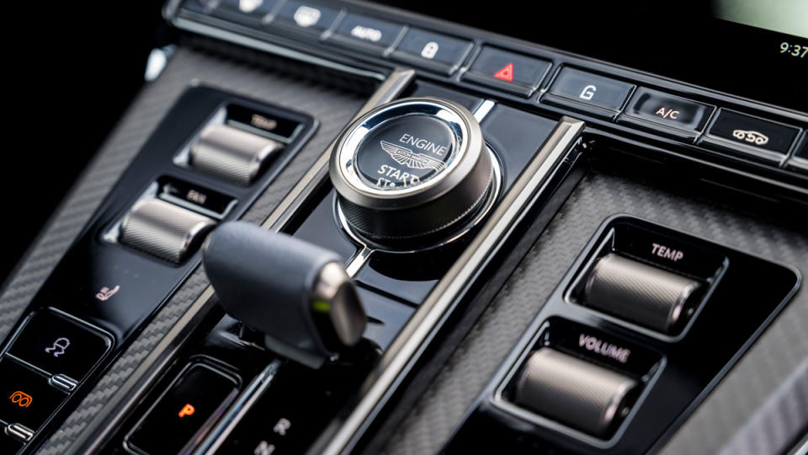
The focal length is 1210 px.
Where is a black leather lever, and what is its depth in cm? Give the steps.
Position in the image: (284, 291)
Endpoints: (209, 237), (357, 341)
Span in the image = sqrt((357 - 209)^2 + (341 - 237)^2) = 181 px
Actual span ≈ 5.8 cm
Distance = focal length * actual span / span in the image = 1210 * 5.8 / 181 = 38.8 cm
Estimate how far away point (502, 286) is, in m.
0.436
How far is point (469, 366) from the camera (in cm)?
42.0
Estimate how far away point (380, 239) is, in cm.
43.4
